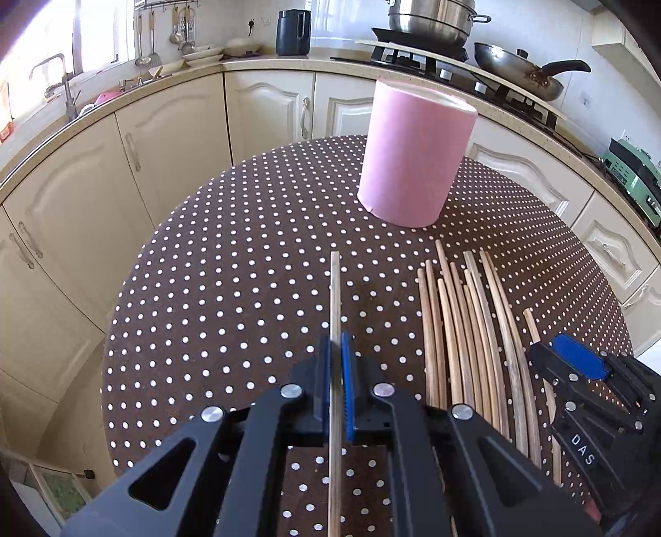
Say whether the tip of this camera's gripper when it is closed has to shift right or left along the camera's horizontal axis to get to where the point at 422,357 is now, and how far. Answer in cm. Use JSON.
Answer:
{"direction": "right", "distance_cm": 5.4}

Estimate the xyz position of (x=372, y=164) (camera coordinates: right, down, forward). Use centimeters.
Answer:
(3.2, -9.1, 19.2)

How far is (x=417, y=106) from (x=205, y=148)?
37.47 inches

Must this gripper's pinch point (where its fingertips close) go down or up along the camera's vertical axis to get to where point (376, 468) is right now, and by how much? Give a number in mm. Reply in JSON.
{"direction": "down", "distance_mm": 62}

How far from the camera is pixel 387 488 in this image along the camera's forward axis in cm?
9.3

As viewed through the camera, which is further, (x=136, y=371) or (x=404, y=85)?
(x=404, y=85)

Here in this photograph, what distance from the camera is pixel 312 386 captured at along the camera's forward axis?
0.084 m

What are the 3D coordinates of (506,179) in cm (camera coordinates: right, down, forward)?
(28.4, -15.8, 32.3)

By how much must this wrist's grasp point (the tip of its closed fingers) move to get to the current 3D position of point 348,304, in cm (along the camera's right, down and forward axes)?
(1.0, -1.7, 2.9)

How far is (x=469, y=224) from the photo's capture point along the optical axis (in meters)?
0.228

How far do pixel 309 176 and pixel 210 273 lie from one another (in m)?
0.146

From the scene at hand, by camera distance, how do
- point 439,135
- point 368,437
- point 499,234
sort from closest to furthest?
1. point 368,437
2. point 439,135
3. point 499,234

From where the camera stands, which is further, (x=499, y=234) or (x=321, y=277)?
(x=499, y=234)

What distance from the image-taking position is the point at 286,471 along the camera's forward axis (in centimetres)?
9.6

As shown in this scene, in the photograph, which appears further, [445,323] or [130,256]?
[130,256]

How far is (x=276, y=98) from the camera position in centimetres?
67.0

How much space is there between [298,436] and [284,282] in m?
0.113

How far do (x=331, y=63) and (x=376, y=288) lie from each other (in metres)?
0.672

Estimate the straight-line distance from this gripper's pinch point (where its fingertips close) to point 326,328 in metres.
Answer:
0.018

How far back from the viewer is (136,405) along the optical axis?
0.100 metres

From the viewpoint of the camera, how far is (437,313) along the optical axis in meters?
0.156

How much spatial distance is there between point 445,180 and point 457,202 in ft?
0.284

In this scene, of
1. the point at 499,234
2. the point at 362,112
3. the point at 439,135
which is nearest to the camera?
the point at 439,135

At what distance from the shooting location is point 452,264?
0.186 meters

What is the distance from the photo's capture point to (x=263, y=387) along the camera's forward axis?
12.1 centimetres

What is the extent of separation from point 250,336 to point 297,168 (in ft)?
0.635

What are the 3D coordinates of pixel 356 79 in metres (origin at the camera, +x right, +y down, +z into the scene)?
(0.063, -0.518, 0.522)
